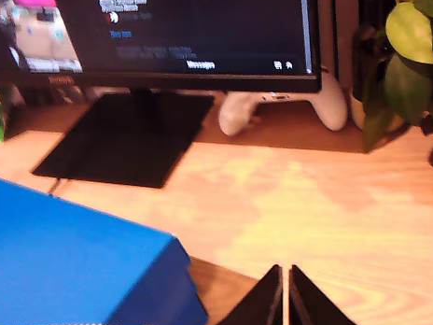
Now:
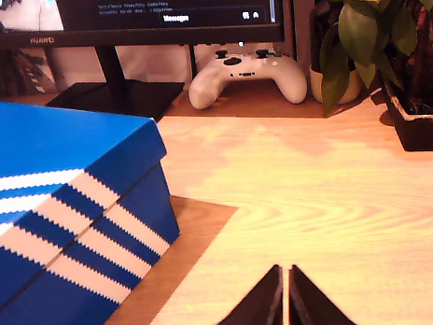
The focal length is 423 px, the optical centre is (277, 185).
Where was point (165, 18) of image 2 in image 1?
[189, 64]
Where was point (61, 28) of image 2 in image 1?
[78, 67]
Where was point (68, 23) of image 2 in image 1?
[85, 63]
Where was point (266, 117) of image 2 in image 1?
[301, 149]
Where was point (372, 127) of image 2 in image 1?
[419, 171]
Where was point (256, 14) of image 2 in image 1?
[289, 64]
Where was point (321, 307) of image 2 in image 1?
on the gripper
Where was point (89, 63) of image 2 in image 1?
hidden
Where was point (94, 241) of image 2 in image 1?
out of view
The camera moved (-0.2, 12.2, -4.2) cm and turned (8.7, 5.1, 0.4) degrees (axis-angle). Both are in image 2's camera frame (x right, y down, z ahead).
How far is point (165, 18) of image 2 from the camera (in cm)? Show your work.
Match in image 1: (189, 64)
Lens distortion: small
With the camera's turn undone = (189, 64) rotated by (-8.7, -5.1, -0.4) degrees = (152, 130)
Parallax in y = 130 - 18 = 112 px
Pixels from centre = 130 - 185 = -55 px
Depth = (focal length * move down - pixels from centre * move ahead) / parallax = (423 * 12.2 - (-55) * (-4.2)) / 112 = (5160.6 - 231) / 112 = 4929.6 / 112 = 44.0 cm
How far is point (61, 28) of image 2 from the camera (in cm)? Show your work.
Match in image 1: (78, 67)
Lens distortion: small
With the camera's turn undone = (78, 67) rotated by (-8.7, -5.1, -0.4) degrees = (36, 132)
Parallax in y = 132 - 28 = 104 px
Pixels from centre = 132 - 185 = -53 px
Depth = (focal length * move down - pixels from centre * move ahead) / parallax = (423 * 12.2 - (-53) * (-4.2)) / 104 = (5160.6 - 222.6) / 104 = 4938 / 104 = 47.5 cm
